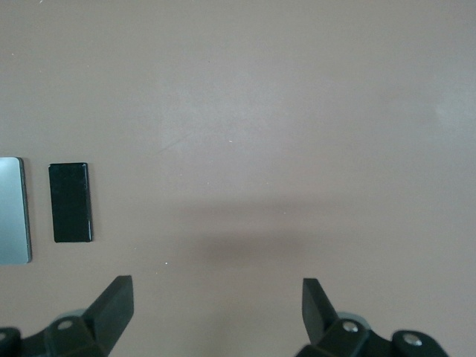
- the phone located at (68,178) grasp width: 7.5 centimetres
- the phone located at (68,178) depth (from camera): 55.6 centimetres
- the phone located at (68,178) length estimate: 15.6 centimetres
